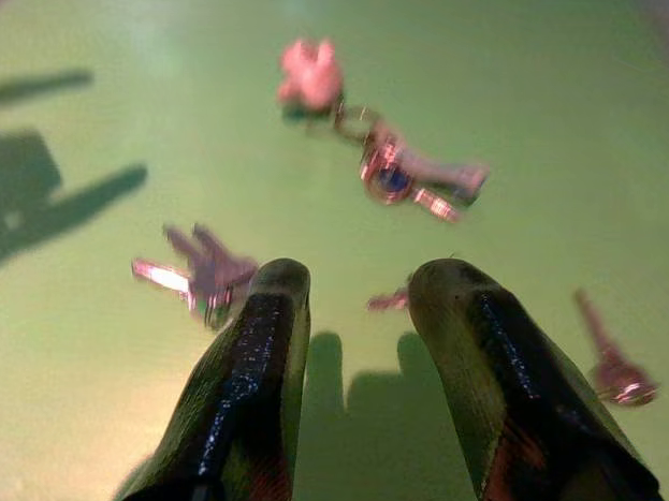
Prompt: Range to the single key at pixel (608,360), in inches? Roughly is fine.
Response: 8 inches

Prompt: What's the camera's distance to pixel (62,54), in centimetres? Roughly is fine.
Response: 25 centimetres

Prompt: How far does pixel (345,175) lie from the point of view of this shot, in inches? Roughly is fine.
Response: 9 inches

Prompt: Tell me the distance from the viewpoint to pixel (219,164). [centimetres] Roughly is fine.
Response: 22 centimetres

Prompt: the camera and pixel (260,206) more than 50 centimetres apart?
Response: No

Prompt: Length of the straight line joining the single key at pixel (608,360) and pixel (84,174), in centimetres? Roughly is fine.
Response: 26 centimetres

